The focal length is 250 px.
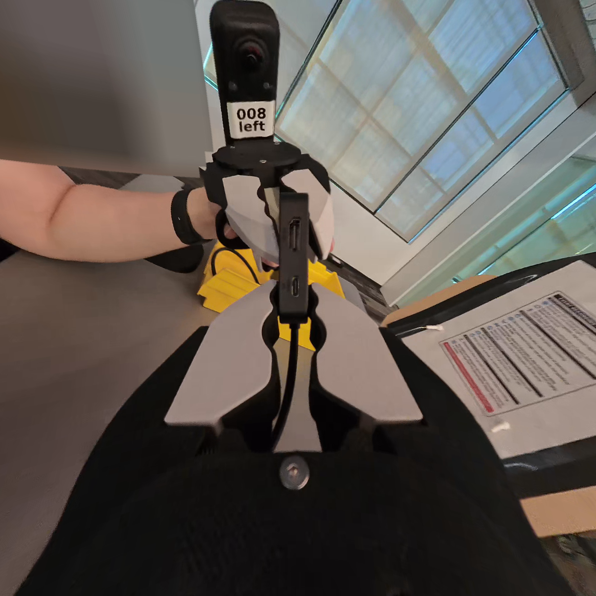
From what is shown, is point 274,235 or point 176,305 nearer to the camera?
point 274,235

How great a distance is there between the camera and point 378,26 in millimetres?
2135

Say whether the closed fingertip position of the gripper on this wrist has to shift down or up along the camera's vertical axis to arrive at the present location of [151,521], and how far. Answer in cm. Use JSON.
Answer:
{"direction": "down", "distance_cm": 4.6}

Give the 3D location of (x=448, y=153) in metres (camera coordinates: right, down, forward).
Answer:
(1.685, -1.626, 2.807)

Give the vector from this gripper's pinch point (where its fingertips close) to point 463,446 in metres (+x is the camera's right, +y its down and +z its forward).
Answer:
(0.040, 0.041, -0.087)

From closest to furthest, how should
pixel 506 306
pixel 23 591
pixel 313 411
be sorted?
pixel 23 591 < pixel 313 411 < pixel 506 306

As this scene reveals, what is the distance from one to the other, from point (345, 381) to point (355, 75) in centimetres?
312.1

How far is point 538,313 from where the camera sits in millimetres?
365

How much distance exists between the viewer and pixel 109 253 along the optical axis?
1.062 feet

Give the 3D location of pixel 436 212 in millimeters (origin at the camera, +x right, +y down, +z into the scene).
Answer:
(1800, -1111, 3247)

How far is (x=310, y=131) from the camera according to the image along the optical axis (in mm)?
2570

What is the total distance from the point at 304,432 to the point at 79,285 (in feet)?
1.254

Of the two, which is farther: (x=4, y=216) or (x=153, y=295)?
(x=153, y=295)

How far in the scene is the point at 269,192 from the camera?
0.221 metres

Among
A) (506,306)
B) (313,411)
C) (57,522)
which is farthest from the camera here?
(506,306)

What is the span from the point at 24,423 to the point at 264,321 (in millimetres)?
281

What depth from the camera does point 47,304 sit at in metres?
0.299

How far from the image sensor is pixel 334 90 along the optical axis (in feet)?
7.822

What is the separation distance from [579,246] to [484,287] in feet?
16.969

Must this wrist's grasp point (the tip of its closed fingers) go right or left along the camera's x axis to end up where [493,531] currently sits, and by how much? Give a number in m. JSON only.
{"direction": "right", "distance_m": 0.035}

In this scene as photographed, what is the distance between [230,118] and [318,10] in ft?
9.475

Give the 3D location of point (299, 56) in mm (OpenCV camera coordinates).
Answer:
(12, -2139, 2210)

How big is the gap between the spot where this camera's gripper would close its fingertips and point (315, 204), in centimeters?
6.2

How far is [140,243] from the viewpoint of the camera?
12.46 inches

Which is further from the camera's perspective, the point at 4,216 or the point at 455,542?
the point at 4,216

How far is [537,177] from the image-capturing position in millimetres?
2619

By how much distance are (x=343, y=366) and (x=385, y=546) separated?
4.2cm
